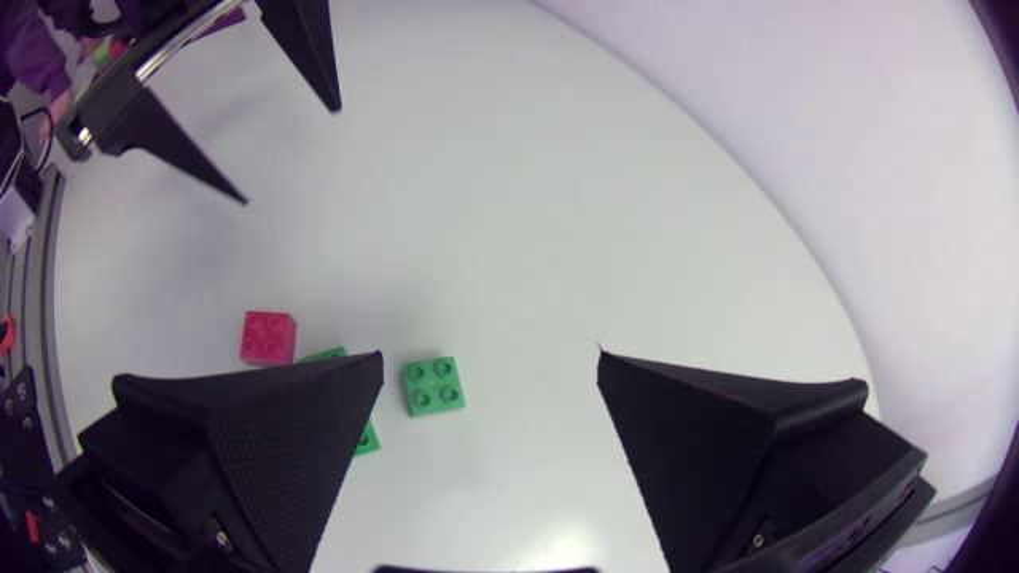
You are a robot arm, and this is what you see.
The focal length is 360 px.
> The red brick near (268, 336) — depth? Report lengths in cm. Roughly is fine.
18
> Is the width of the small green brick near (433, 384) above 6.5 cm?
no
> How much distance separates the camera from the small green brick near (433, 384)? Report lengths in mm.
196
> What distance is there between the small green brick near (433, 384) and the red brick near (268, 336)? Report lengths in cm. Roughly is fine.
10
